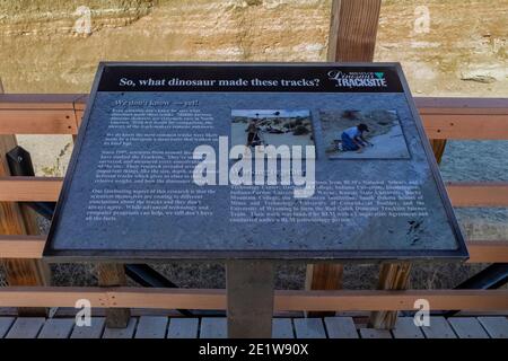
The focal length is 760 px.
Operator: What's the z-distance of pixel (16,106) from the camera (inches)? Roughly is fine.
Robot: About 88 in
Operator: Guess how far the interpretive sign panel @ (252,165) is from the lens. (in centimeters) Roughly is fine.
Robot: About 188 cm
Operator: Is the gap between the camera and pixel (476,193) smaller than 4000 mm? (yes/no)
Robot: Yes
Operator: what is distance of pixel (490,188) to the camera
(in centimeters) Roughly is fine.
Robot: About 233 cm
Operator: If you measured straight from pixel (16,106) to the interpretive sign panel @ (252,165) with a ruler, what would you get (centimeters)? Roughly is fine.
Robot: About 80 cm
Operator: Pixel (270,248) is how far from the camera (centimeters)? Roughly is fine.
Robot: About 179 cm
